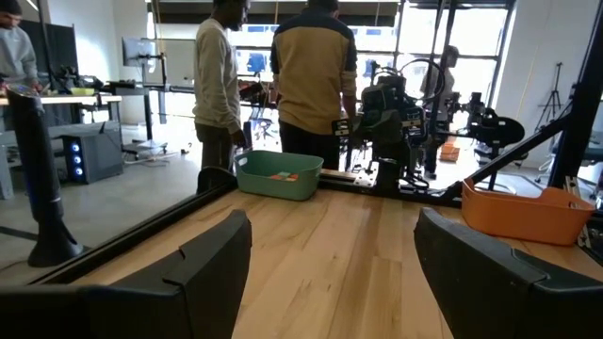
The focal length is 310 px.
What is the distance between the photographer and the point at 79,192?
269.8 centimetres

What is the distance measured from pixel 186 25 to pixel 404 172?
14.047 feet

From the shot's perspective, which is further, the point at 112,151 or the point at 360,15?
the point at 360,15

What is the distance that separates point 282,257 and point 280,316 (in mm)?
122

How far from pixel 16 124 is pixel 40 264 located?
0.818 metres

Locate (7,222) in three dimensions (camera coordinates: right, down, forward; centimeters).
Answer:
(-211.3, 35.7, 215.0)

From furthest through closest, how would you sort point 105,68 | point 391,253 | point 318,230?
1. point 105,68
2. point 318,230
3. point 391,253

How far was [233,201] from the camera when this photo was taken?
660mm

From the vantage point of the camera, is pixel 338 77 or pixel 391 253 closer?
pixel 391 253

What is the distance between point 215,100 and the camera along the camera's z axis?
144.0 cm

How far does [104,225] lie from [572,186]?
8.220ft

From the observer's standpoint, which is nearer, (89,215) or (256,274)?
(256,274)

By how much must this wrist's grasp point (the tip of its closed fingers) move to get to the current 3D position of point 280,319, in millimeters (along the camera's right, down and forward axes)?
(-36, 142, 223)

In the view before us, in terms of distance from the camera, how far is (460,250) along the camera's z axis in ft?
0.257

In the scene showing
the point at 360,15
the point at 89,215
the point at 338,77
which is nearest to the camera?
the point at 338,77

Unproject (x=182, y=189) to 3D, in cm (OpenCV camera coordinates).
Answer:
(-115.0, 16.3, 287.5)

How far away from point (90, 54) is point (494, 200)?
4.736 m

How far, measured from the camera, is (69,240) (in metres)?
1.862

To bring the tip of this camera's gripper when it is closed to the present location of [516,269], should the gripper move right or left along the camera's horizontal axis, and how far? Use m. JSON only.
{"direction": "right", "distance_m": 0.034}

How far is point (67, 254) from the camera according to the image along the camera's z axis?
1.837m

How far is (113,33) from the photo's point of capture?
13.633ft

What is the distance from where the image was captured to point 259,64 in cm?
410.2

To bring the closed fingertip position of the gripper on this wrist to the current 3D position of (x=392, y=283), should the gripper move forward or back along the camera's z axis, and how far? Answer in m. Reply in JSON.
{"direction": "forward", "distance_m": 0.291}

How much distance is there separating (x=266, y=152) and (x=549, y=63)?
4003mm

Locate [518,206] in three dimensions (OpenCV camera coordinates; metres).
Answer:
(0.396, 0.063, 0.558)

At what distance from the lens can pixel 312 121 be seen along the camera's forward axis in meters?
1.262

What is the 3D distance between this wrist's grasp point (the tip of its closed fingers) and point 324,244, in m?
0.400
